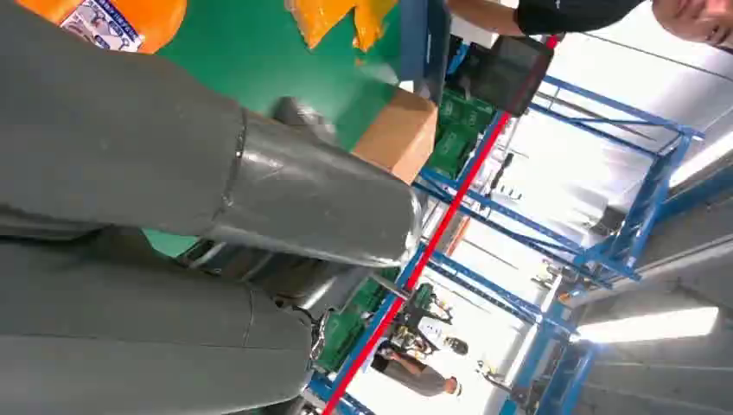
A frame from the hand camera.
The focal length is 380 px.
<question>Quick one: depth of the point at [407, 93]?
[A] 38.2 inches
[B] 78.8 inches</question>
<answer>A</answer>
